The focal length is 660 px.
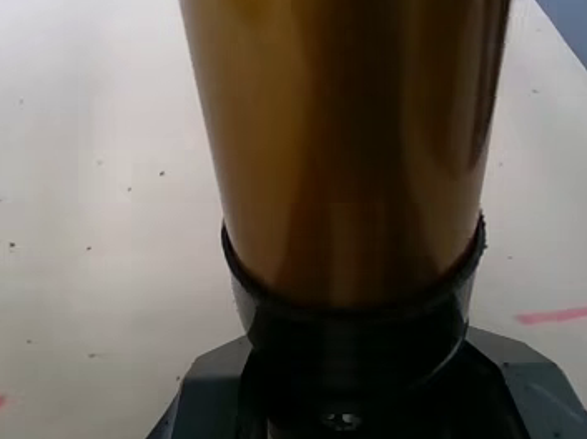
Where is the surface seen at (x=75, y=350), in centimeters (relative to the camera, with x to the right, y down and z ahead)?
(-4.0, 2.4, 11.7)

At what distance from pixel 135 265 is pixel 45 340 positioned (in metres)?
0.022

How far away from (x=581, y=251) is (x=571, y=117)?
4.2cm

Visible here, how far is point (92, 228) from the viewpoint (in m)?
0.141

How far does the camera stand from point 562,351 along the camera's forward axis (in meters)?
0.105

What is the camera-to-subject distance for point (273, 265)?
0.067 metres

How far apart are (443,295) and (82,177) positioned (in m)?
0.109

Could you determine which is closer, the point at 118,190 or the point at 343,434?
the point at 343,434

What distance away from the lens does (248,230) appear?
0.219 feet

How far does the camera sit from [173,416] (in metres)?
0.071

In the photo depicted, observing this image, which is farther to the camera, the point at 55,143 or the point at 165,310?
the point at 55,143

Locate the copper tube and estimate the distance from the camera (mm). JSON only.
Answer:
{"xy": [333, 102], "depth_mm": 55}

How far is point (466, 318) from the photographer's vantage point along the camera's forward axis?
79 millimetres

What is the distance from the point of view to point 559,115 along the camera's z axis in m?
0.151

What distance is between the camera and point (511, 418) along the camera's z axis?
68 mm

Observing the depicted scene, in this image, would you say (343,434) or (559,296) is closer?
(343,434)

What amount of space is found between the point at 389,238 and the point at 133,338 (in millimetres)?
69

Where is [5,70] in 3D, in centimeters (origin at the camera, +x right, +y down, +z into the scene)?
(-8.4, -4.3, 19.5)
